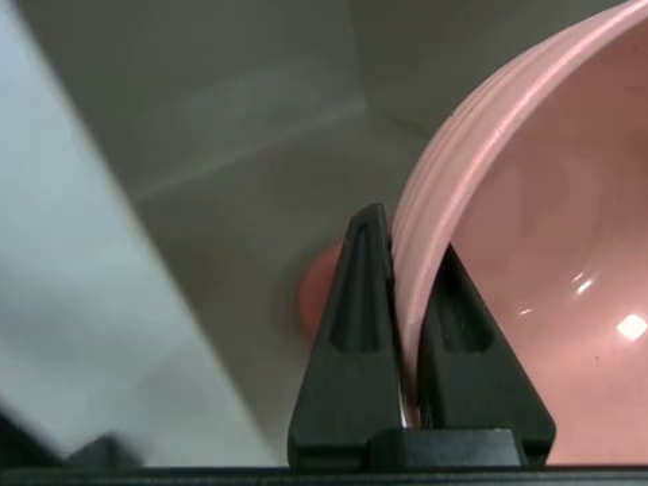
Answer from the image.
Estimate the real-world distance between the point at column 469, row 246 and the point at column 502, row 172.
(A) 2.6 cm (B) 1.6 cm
A
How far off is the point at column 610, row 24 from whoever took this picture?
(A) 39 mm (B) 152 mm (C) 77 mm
C
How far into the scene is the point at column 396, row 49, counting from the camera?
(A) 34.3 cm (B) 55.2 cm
B
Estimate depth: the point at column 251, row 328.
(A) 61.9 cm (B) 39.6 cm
B
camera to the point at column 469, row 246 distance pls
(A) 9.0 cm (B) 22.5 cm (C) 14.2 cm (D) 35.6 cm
C
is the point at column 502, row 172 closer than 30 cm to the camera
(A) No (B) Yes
B
